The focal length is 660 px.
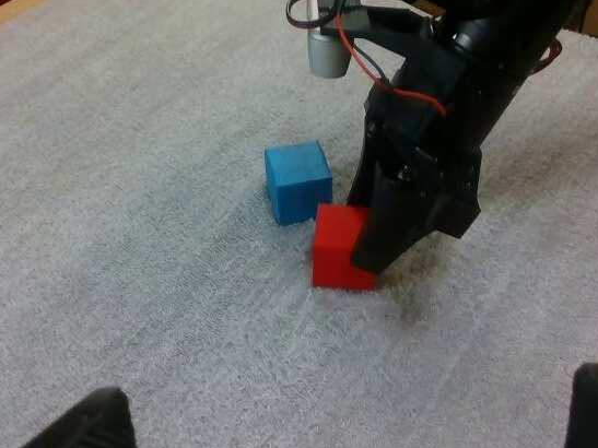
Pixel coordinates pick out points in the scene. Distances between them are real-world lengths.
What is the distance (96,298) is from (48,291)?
1.32 inches

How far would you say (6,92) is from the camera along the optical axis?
0.591 meters

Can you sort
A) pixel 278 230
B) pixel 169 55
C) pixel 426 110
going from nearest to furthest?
pixel 426 110
pixel 278 230
pixel 169 55

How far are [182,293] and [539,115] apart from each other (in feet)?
1.048

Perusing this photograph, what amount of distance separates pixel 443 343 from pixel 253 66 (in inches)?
12.88

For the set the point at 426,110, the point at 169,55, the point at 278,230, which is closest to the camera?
the point at 426,110

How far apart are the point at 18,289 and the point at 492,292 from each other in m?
0.302

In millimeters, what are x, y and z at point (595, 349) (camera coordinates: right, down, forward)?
(172, 73, 385)

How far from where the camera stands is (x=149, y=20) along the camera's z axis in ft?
2.189

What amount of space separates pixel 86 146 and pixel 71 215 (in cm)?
7.8

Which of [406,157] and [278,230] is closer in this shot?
[406,157]

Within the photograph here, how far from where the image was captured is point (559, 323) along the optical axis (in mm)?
397

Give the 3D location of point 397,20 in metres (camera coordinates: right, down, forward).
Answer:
(0.048, -0.100, 0.330)

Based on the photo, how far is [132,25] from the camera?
0.662 metres

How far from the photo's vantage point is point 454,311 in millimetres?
404

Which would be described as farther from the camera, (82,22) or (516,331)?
(82,22)

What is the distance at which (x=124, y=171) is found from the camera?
1.677ft

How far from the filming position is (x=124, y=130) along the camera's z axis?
54.7 cm

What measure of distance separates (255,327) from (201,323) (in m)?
0.033

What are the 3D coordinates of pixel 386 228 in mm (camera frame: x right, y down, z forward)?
(48, 3, 365)

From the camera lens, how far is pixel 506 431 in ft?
1.156

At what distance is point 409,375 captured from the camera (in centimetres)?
37.6

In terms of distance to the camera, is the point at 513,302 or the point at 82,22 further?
the point at 82,22
